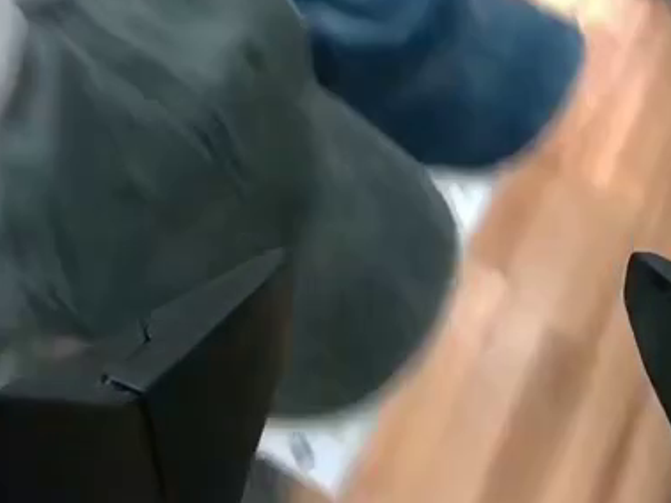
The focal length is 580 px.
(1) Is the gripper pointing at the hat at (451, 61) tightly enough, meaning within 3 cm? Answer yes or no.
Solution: Yes
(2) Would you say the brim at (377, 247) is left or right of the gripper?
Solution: Left
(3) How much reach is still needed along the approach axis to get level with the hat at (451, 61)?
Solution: 23.5 cm
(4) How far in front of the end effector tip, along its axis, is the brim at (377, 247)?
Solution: 12.9 cm
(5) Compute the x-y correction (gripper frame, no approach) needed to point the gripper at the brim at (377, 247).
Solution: 2.5 cm left; 5.3 cm down
